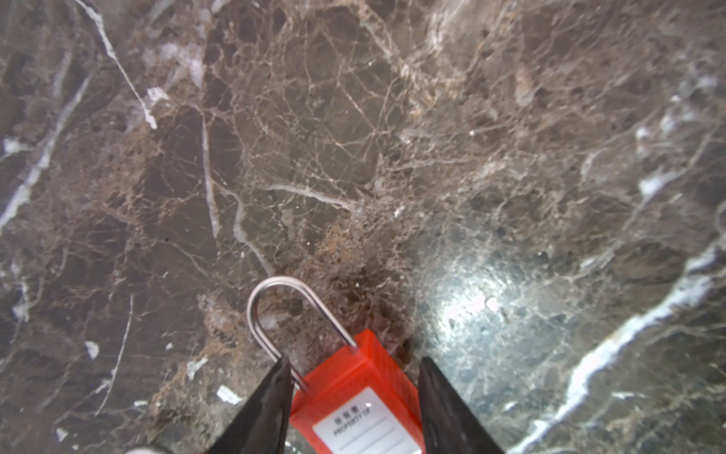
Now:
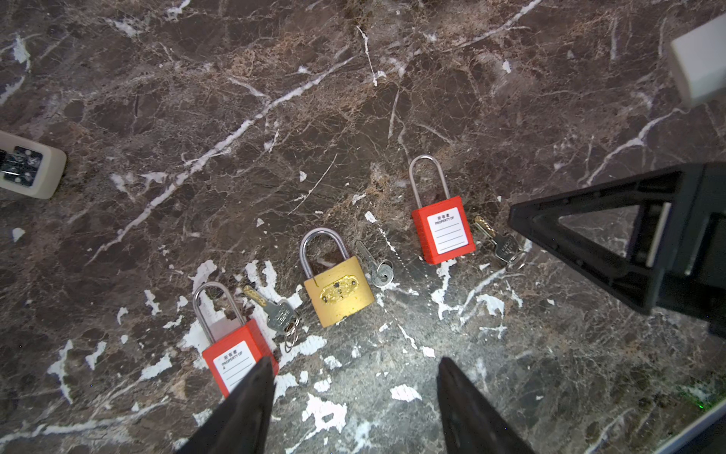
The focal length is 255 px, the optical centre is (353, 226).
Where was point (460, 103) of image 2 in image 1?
[355, 100]
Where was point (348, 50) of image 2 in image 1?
[73, 64]
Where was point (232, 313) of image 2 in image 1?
out of view
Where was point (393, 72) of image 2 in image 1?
[180, 80]
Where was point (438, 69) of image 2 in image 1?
[279, 29]
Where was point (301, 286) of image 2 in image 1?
out of view
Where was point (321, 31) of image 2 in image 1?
[10, 43]
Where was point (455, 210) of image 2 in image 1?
[368, 393]
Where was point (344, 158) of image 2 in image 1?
[148, 300]
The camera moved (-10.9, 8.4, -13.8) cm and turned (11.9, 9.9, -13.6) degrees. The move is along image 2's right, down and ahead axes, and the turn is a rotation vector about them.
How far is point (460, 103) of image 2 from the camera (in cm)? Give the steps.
Same point in image 1: (355, 100)
Lens distortion: small, but non-square pixels can throw off triangulation
Depth by eye ~ 23.9 cm
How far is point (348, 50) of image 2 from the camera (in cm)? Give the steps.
Same point in image 1: (73, 64)
Lens distortion: small, but non-square pixels can throw off triangulation
Depth by eye ~ 23.3 cm
